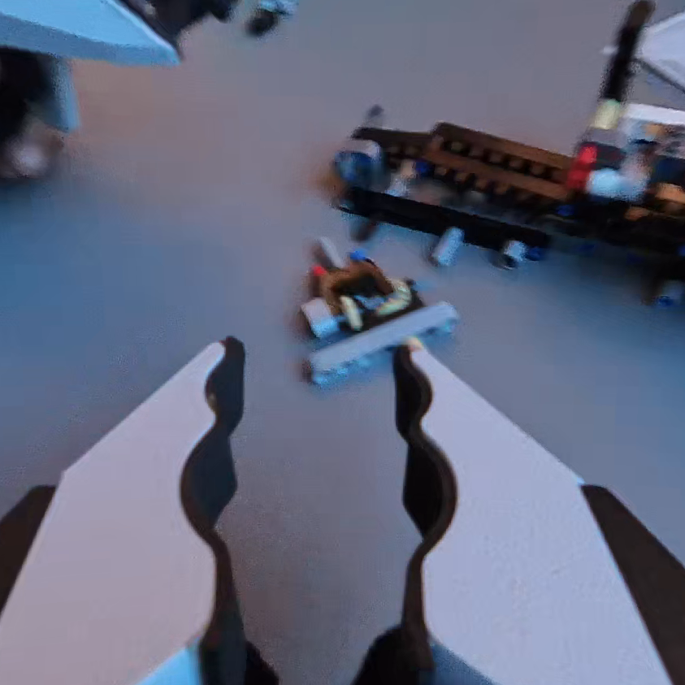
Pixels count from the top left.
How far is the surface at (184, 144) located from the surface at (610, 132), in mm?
193
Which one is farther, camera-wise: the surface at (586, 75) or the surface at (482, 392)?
surface at (586, 75)
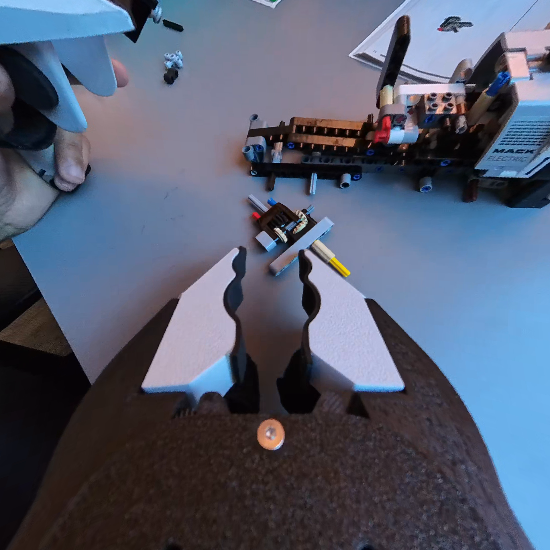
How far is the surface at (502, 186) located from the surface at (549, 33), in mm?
77
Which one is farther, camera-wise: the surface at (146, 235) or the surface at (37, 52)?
surface at (146, 235)
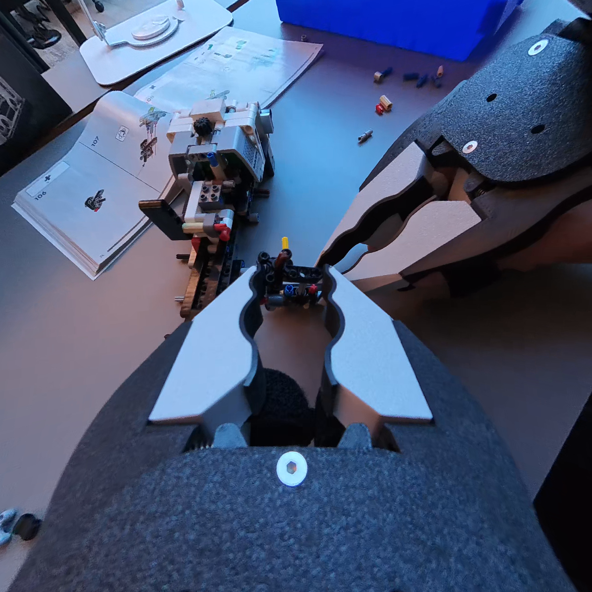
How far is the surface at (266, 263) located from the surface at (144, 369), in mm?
78
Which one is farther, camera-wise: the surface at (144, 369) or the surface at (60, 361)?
surface at (60, 361)
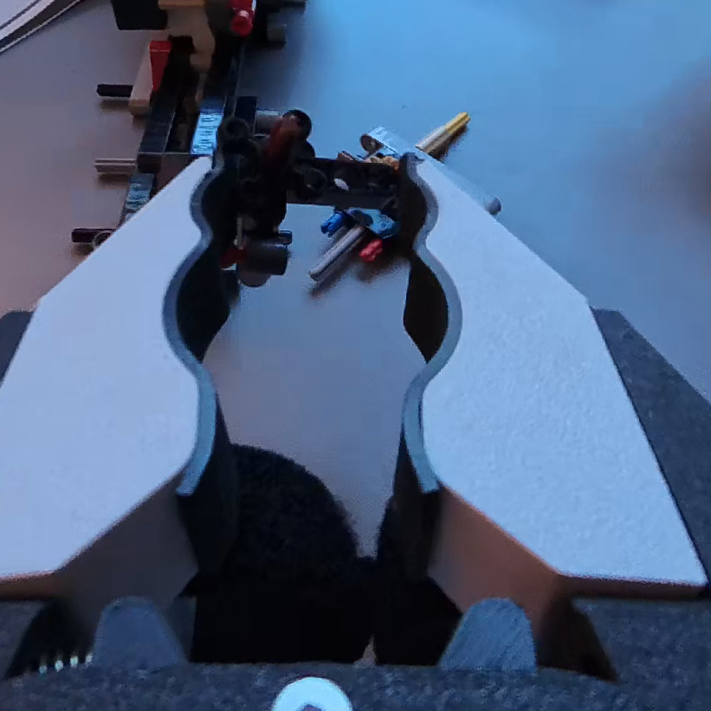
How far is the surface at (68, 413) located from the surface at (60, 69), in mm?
238
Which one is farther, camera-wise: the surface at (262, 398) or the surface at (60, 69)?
surface at (60, 69)
